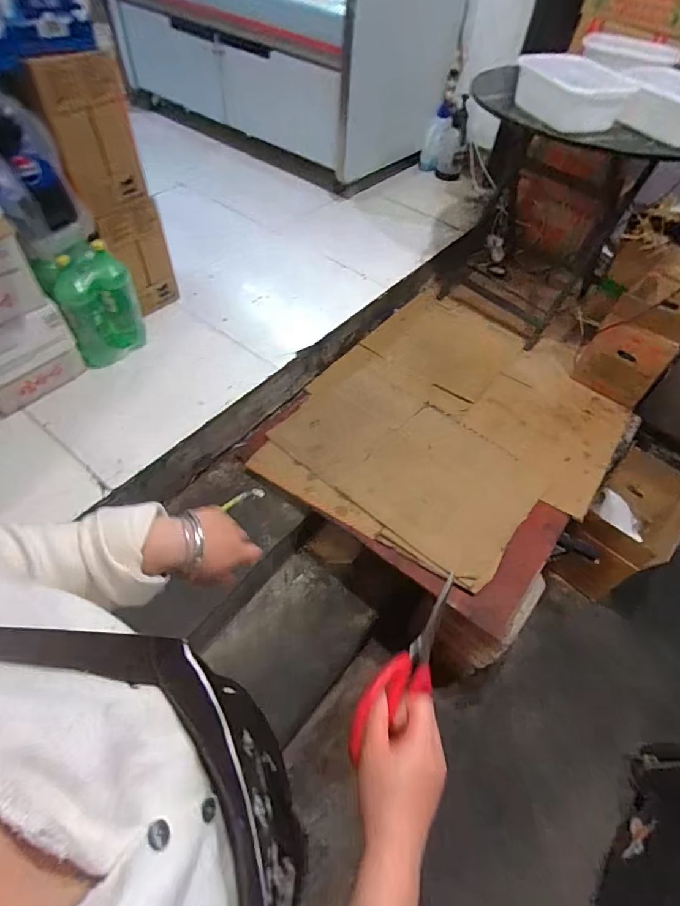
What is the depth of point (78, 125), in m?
1.119
